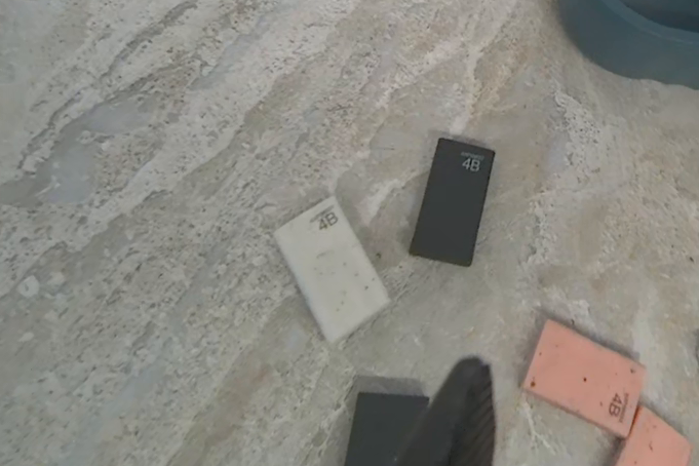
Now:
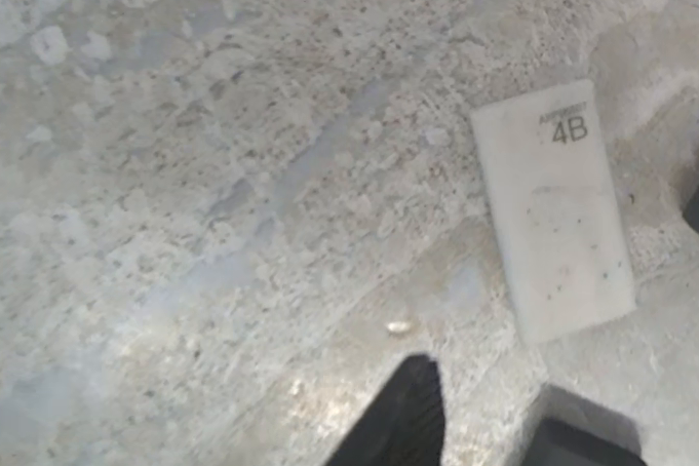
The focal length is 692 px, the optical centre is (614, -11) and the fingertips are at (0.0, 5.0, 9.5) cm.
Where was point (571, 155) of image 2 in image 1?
[332, 233]
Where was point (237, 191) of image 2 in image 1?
[147, 329]
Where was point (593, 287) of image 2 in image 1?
[362, 296]
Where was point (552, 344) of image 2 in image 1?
[350, 347]
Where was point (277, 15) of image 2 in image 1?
[156, 229]
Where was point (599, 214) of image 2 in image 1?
[355, 256]
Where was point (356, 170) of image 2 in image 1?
[216, 294]
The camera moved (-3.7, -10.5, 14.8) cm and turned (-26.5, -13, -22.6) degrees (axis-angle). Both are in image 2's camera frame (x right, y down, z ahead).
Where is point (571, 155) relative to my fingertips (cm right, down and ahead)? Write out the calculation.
Same point in image 1: (332, 233)
Lens distortion: small
Corrected for the turn = (332, 233) rotated by (26.5, 13, 22.6) degrees = (500, -181)
Parallax in y = -181 - 155 = -336 px
Pixels from centre = -181 - (-11) = -170 px
Depth = (focal length · move down - pixels from centre · move ahead) / parallax = (692 · (-10.5) - (-170) · 14.8) / (-336) = (-7266 - (-2516)) / (-336) = -4750 / (-336) = 14.1 cm
Right of the camera ≈ -0.9 cm
Down from the camera ≈ 3.2 cm
Offset = (right, down, depth) - fingertips = (-0.9, 3.2, 14.1) - (0.0, 5.0, 9.5) = (-0.9, -1.8, 4.6) cm
Would closing now pinch that exact spot? no
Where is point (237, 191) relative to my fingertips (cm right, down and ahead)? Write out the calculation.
Same point in image 1: (147, 329)
Lens distortion: small
Corrected for the turn = (147, 329) rotated by (26.5, 13, 22.6) degrees = (344, -166)
Parallax in y = -166 - 191 = -357 px
Pixels from centre = -166 - (-11) = -155 px
Depth = (focal length · move down - pixels from centre · move ahead) / parallax = (692 · (-10.5) - (-155) · 14.8) / (-357) = (-7266 - (-2294)) / (-357) = -4972 / (-357) = 13.9 cm
Right of the camera ≈ -7.6 cm
Down from the camera ≈ 3.8 cm
Offset = (right, down, depth) - fingertips = (-7.6, 3.8, 13.9) - (0.0, 5.0, 9.5) = (-7.6, -1.2, 4.4) cm
Would closing now pinch that exact spot? no
